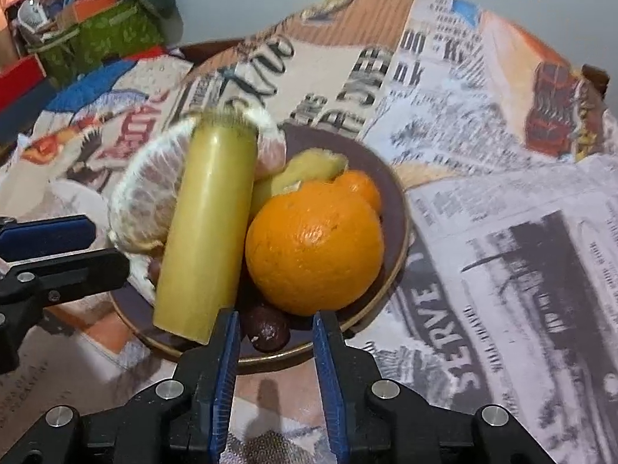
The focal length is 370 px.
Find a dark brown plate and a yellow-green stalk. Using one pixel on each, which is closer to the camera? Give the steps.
Dark brown plate: pixel (134, 309), depth ≈ 19.1 cm
Yellow-green stalk: pixel (202, 258), depth ≈ 15.7 cm
Depths: 15.7 < 19.1
Closer to the camera: yellow-green stalk
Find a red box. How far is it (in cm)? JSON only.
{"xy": [26, 72], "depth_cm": 85.7}
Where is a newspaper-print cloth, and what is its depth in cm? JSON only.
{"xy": [542, 293], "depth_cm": 16.3}
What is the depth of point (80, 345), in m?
0.19
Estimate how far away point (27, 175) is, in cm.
37.4
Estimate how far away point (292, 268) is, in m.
0.15
